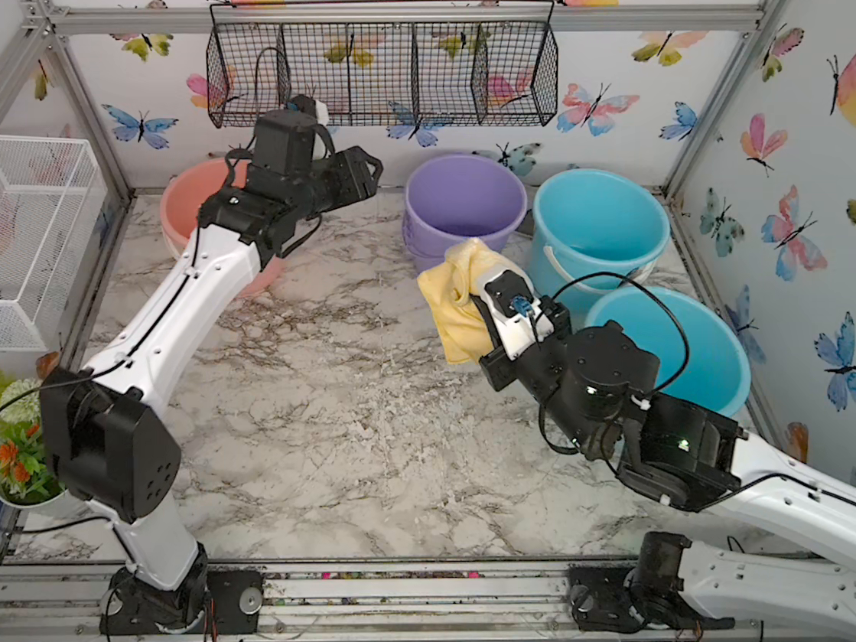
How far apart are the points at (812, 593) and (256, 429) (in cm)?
69.7
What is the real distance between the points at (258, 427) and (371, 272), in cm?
35.2
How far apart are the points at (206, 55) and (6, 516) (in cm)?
76.7
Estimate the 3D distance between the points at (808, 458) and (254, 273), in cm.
91.1
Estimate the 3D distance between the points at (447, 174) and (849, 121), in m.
0.577
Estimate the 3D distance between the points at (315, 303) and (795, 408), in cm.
81.7
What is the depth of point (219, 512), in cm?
83.1
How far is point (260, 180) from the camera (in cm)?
61.1
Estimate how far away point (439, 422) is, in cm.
91.3
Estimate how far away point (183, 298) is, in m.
0.507
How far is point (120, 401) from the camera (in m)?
0.443
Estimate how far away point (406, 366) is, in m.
0.974
